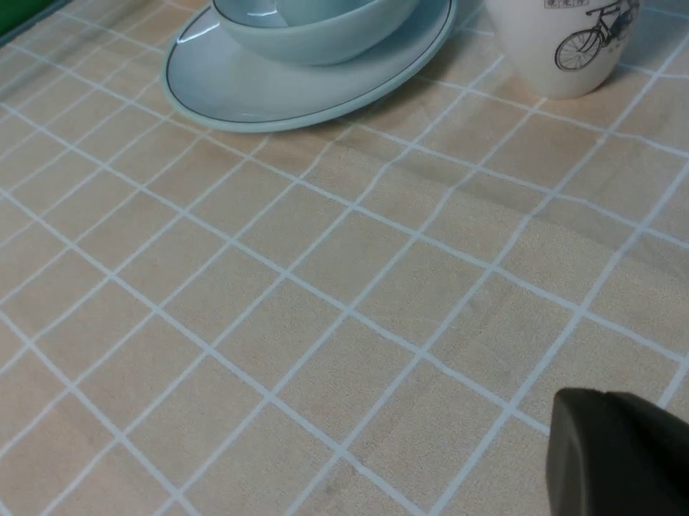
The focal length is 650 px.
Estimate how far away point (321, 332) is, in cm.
26.6
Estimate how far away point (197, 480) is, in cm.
23.6
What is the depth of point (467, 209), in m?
0.291
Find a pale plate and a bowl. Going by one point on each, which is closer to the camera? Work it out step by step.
Pale plate: pixel (245, 94), depth ≈ 38.0 cm
Bowl: pixel (328, 41), depth ≈ 33.6 cm
Compare the depths: 33.6 < 38.0
Answer: bowl
